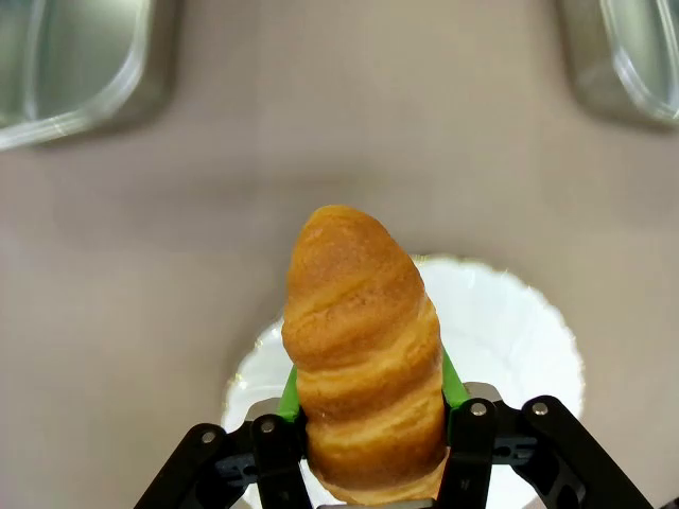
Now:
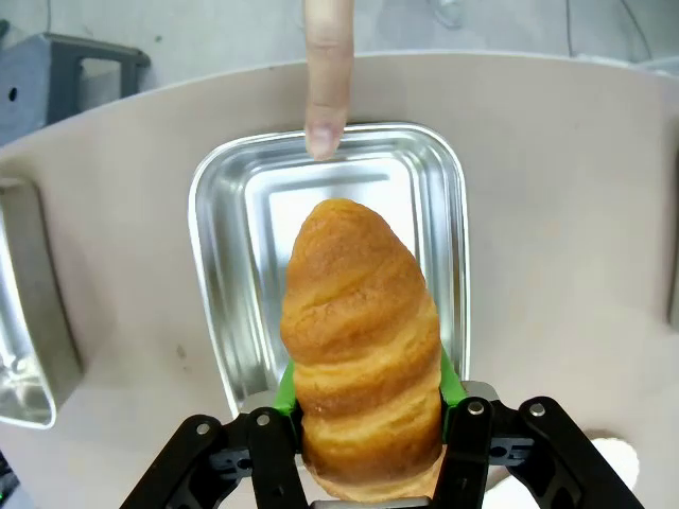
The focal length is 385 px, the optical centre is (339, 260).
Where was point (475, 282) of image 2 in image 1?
out of view
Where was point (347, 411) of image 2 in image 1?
moved
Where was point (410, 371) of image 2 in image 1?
moved
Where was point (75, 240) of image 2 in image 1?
out of view
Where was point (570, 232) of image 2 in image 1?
out of view
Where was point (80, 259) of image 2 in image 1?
out of view
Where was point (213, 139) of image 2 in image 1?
out of view
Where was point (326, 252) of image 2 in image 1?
moved
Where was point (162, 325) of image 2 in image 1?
out of view
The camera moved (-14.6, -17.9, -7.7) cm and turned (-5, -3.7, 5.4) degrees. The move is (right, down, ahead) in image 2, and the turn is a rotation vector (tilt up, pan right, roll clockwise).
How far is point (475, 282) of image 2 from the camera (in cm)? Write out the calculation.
In image 1: out of view, so can't triangulate
Estimated depth: about 23.3 cm
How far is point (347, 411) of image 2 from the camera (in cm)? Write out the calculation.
In image 1: it moved, so can't triangulate
Estimated depth: about 10.4 cm
